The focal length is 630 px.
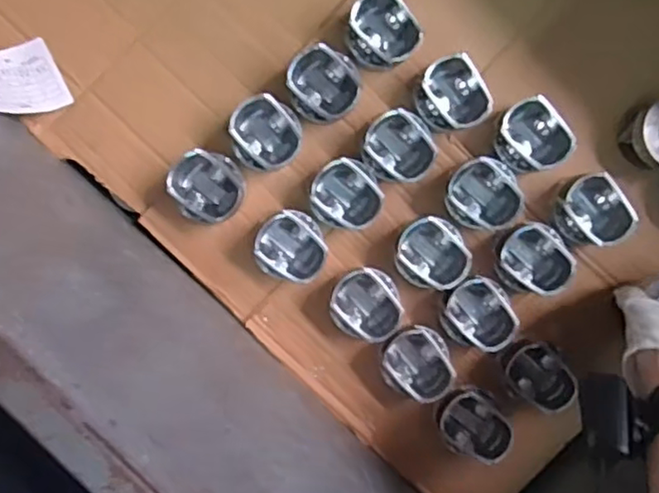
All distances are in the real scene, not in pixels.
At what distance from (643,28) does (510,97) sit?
0.159 metres

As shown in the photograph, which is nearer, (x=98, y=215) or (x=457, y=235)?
(x=98, y=215)

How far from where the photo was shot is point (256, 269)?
0.695 metres

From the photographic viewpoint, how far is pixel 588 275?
0.720 m

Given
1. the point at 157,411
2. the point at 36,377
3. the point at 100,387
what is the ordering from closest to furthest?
the point at 36,377, the point at 100,387, the point at 157,411

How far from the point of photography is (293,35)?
0.672m

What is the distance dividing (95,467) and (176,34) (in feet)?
1.720

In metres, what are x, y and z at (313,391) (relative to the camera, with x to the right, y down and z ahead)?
(-0.019, 0.159, 0.708)

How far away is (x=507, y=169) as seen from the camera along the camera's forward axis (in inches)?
26.67

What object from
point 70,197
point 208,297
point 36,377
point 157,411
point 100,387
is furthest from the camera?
point 208,297

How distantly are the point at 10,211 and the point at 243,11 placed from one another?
36.8 cm

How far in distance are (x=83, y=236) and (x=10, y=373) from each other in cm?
25.4

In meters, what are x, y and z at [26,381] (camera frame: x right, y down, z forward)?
(-0.137, 0.061, 0.279)

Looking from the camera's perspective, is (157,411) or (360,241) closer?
(157,411)

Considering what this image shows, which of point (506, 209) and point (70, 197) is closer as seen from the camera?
point (70, 197)

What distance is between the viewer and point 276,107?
63.6cm

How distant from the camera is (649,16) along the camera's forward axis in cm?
69.1

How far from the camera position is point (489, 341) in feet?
2.289

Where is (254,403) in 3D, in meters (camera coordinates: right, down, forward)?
(-0.061, 0.125, 0.509)

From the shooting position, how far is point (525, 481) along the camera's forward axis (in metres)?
0.749

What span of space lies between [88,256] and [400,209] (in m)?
0.344

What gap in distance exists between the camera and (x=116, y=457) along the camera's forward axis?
0.288m

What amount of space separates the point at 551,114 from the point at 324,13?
25.8 cm
